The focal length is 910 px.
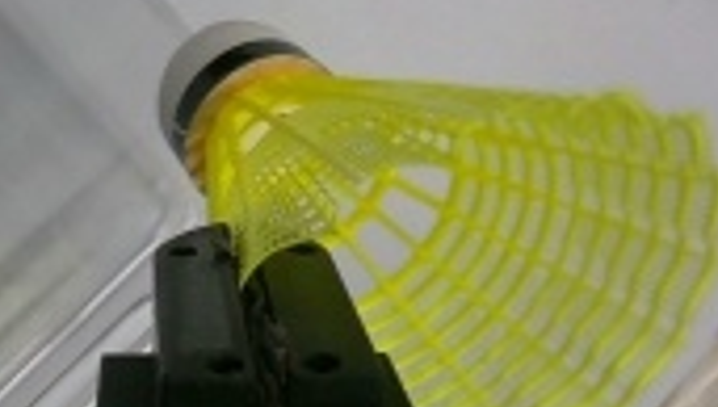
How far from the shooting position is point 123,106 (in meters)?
0.268

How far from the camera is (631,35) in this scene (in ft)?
1.184

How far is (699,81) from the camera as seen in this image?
1.229 feet

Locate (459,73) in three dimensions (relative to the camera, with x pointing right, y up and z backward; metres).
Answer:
(0.031, 0.043, -0.325)

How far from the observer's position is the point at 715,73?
379 millimetres

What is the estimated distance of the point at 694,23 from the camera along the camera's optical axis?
0.375m

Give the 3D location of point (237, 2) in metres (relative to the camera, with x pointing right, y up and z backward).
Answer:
(-0.039, 0.063, -0.288)

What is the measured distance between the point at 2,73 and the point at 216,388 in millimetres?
198

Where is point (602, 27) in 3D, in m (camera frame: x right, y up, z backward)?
(0.082, 0.061, -0.355)

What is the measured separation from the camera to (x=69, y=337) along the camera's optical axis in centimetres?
25.5

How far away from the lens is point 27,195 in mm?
252

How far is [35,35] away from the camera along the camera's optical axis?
10.09 inches

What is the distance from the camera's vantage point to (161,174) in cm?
27.3
